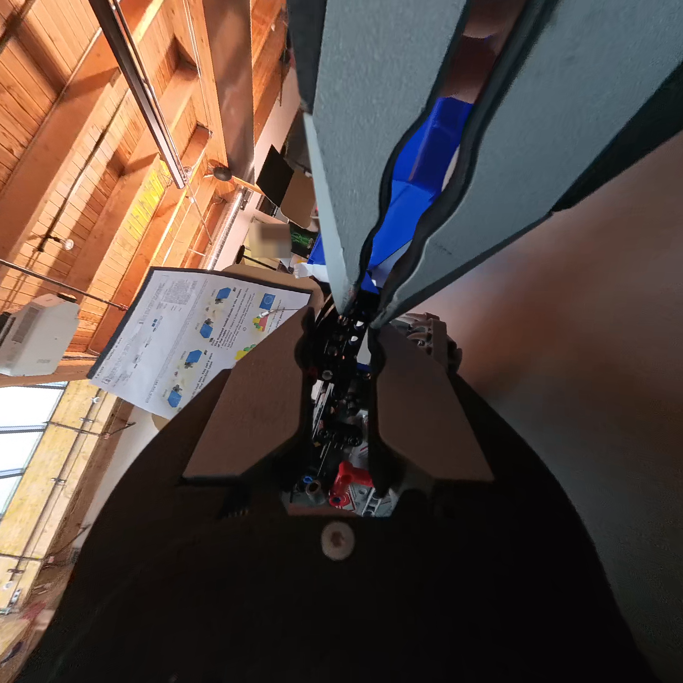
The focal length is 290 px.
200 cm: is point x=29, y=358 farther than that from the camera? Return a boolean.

true

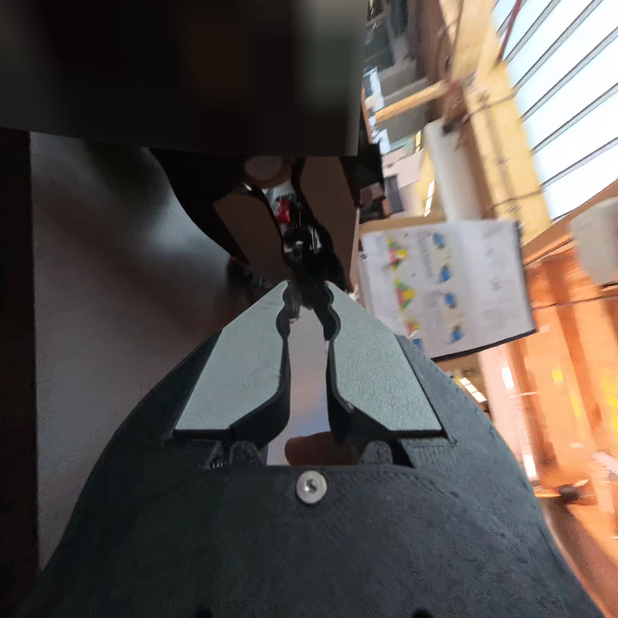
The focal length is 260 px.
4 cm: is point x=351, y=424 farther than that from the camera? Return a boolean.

true

